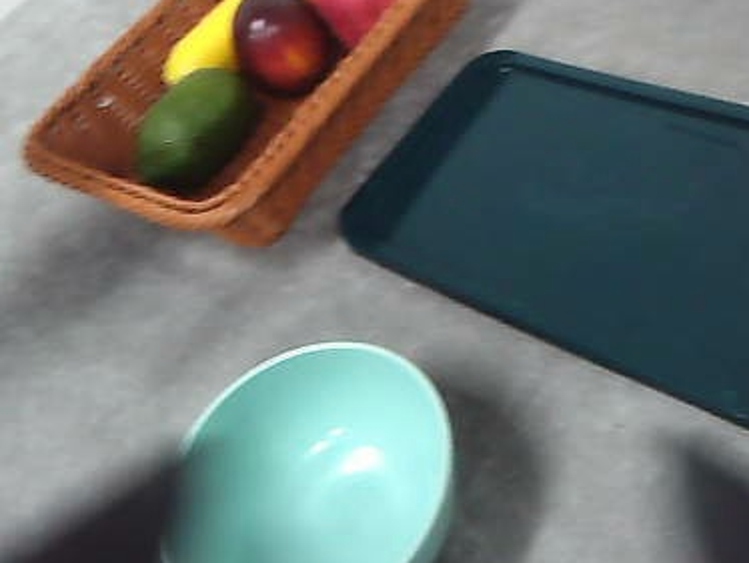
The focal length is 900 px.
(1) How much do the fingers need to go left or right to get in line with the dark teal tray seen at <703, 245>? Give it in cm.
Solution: 12.7 cm to the right
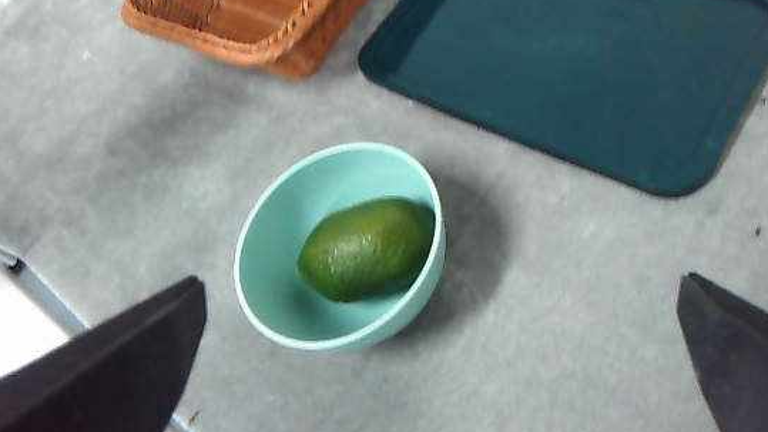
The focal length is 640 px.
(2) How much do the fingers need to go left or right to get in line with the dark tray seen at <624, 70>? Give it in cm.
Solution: 11.7 cm to the right
